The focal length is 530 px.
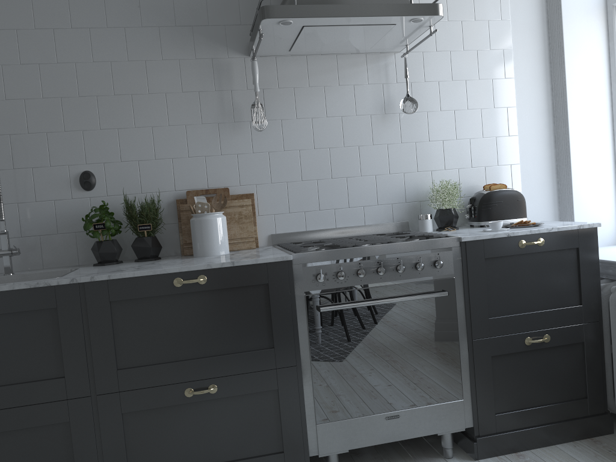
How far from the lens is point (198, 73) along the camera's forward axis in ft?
9.03

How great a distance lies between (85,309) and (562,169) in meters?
2.69

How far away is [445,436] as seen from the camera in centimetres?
248

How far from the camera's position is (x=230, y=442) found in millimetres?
2244

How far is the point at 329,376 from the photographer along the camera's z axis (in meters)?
2.32

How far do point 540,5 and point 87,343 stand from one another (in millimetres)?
3029

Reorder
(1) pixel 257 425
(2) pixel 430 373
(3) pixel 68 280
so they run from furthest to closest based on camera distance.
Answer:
(2) pixel 430 373 → (1) pixel 257 425 → (3) pixel 68 280

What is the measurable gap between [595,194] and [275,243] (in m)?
1.91

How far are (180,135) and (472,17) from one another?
5.83 feet

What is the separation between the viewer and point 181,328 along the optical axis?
7.18ft

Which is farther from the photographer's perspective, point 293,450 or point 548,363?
point 548,363

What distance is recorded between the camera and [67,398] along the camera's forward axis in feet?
6.89

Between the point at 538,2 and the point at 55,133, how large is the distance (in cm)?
278

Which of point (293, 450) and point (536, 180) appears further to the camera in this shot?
point (536, 180)

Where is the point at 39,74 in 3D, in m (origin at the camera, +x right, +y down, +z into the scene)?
(-1.31, -0.76, 2.60)

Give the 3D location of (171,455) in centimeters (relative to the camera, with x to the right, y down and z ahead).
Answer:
(-56, 92, 220)

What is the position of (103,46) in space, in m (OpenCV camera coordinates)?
(-1.02, -0.92, 2.66)

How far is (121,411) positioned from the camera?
2.14 metres

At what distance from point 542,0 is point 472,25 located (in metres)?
0.48

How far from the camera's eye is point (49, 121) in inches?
103

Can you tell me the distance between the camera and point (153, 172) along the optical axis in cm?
273

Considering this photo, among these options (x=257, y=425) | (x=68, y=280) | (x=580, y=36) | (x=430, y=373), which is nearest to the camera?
(x=68, y=280)

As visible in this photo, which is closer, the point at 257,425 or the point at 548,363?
the point at 257,425
